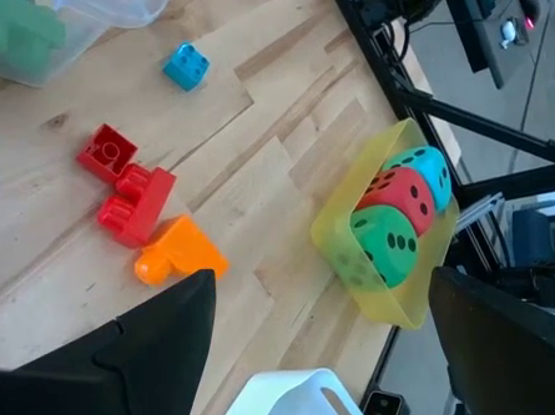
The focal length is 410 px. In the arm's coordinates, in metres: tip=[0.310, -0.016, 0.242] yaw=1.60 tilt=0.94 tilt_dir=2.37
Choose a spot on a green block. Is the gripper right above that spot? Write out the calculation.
Green block: at (382, 228)
Going straight down, the gripper lands at: (55, 304)
Gap right in the image: about 0.311 m
Gap up in the image: about 0.090 m
Image right, in the arm's axes = (cos(yaw), sin(yaw)) = (cos(1.60), sin(1.60)) = (-0.029, 1.000)
Image up, in the arm's axes = (-sin(yaw), cos(yaw)) = (-1.000, -0.029)
Move = gap right * image right + gap up * image up = 0.311 * (-0.029, 1.000) + 0.090 * (-1.000, -0.029) = (-0.099, 0.308) m
Goal = tip + move = (0.310, -0.016) + (-0.099, 0.308) = (0.211, 0.292) m
Length of the move = sqrt((-0.099)^2 + 0.308^2) = 0.324 m
Lined up (within 0.02 m)? 0.324 >= 0.02, so no
